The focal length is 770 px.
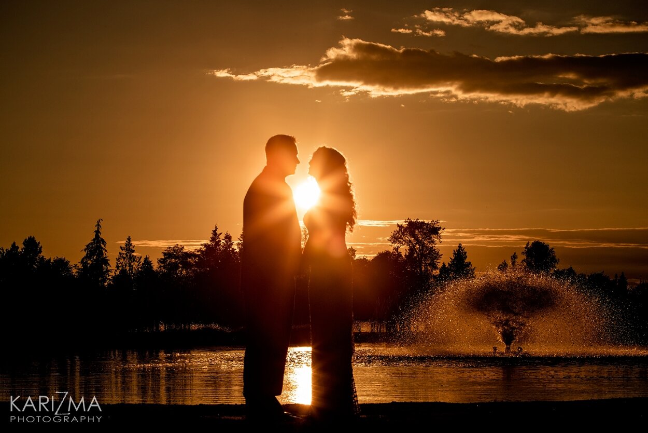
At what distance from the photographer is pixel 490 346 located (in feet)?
134

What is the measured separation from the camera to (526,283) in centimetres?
3700

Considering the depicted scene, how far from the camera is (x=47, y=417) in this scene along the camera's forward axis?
1166cm

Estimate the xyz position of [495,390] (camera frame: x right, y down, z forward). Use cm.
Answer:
(449, 453, 2002)

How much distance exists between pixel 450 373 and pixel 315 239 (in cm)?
1609

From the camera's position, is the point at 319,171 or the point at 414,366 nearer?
the point at 319,171

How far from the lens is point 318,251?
1110 centimetres

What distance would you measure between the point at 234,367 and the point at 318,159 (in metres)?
20.7

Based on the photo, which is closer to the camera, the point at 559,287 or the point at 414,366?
the point at 414,366

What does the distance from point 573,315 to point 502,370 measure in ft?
43.7

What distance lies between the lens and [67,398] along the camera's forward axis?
698 inches

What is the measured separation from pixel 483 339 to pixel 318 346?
30.8m

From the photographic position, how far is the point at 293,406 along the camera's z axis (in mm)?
13648

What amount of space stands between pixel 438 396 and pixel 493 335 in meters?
22.0

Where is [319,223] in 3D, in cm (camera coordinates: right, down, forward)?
(-7, 10, 1105)

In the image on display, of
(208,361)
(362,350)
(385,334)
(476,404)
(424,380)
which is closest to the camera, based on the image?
(476,404)

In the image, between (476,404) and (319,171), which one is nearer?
(319,171)

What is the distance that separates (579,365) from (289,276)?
70.6 ft

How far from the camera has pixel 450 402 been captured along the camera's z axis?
15680mm

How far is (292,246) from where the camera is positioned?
10828 mm

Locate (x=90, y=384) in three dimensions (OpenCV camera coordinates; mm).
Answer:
(-7070, 5093, 23188)

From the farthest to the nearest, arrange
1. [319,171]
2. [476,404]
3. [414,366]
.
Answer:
[414,366] → [476,404] → [319,171]

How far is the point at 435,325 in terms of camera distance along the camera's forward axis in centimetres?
4269
